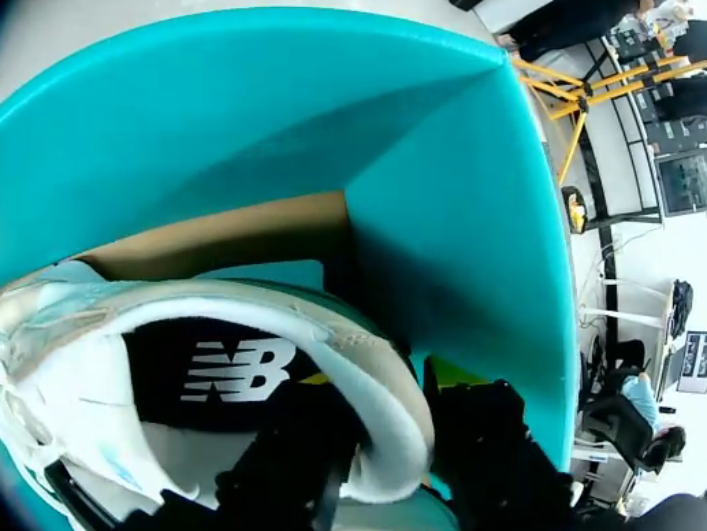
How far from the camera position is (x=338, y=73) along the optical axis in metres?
0.06

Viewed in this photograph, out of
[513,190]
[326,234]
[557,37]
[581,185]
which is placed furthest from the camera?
[581,185]

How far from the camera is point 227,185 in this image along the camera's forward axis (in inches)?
4.50

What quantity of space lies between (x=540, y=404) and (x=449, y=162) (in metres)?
0.09

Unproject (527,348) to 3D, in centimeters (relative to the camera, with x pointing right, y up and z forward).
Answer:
(5.6, -2.9, 8.0)

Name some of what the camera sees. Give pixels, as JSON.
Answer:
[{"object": "shoe", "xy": [215, 326]}]

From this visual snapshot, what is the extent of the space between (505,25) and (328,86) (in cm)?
226.4

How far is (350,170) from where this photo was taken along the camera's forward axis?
0.460ft

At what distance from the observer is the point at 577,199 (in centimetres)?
121.3

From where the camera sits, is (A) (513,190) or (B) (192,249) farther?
(B) (192,249)

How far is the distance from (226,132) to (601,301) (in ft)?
9.11

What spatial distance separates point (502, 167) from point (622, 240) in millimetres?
2623

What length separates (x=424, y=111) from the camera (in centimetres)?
8.5

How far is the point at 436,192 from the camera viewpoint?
10.0 cm

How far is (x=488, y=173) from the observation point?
7.5cm

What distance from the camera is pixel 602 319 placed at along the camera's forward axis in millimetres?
1793

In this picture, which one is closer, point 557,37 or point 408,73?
point 408,73

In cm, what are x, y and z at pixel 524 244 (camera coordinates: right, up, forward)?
(4.9, 0.6, 7.2)
